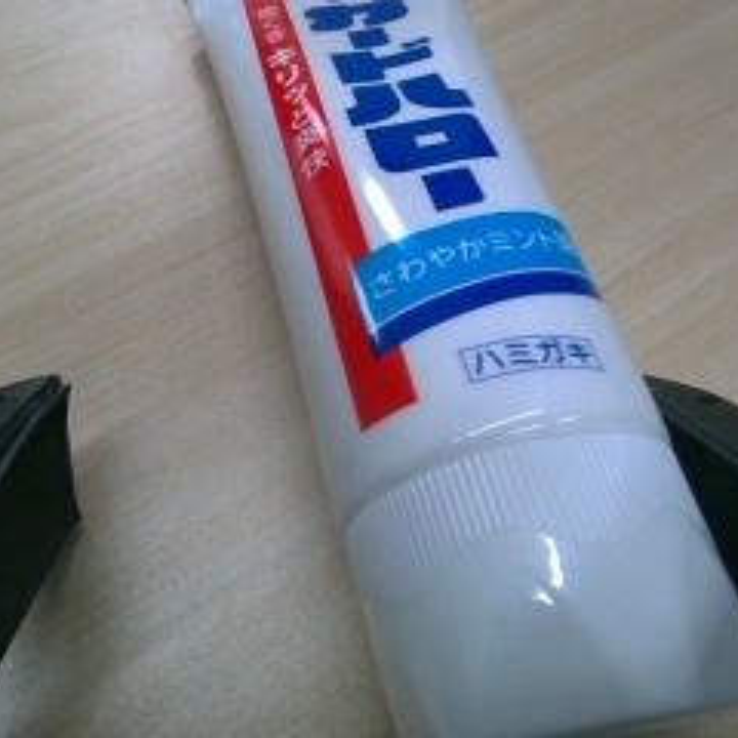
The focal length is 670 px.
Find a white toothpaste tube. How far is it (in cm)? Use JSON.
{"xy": [558, 619], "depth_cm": 5.7}
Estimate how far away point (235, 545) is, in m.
0.104
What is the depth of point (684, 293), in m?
0.125
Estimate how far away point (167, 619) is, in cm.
9.8
